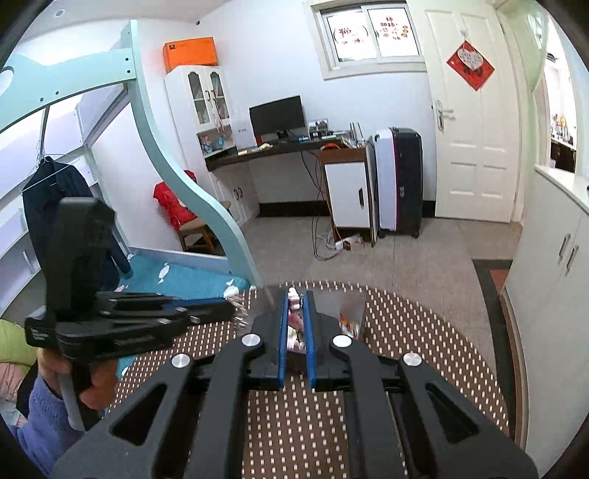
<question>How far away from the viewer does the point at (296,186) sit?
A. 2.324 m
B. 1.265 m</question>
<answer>A. 2.324 m</answer>
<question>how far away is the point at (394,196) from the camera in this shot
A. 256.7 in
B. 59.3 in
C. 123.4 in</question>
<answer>B. 59.3 in</answer>
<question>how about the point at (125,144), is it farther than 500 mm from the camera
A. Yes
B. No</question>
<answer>A. Yes</answer>
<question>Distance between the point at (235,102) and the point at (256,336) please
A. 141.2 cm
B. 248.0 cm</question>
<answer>B. 248.0 cm</answer>
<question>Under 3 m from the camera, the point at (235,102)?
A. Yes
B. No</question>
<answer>A. Yes</answer>
